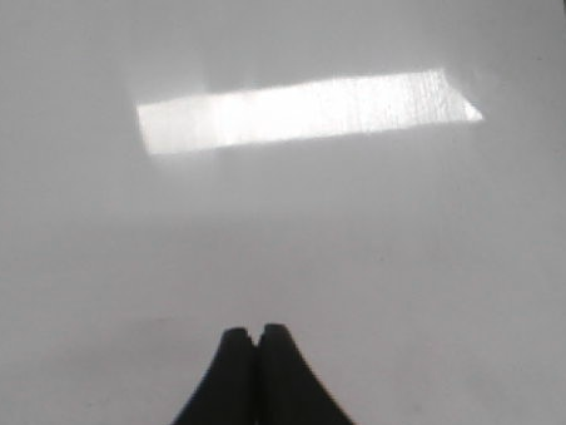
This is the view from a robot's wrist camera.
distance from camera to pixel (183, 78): 19 centimeters
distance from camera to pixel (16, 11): 20 centimeters
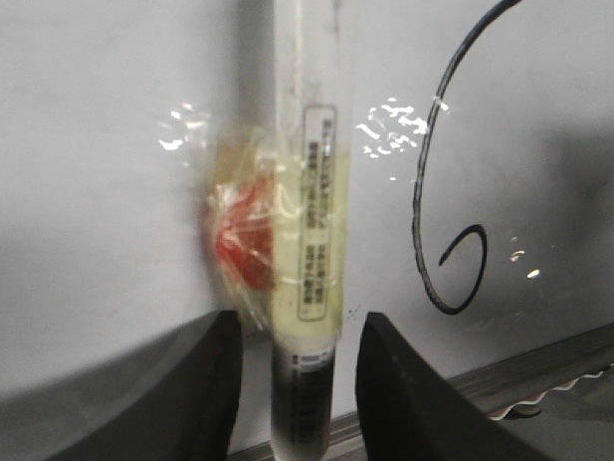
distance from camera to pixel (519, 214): 16 centimeters
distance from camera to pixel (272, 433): 12 centimeters
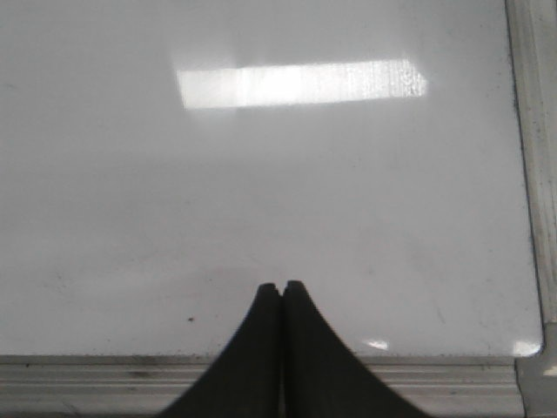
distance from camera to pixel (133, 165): 18 centimeters
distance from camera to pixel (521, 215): 17 centimeters
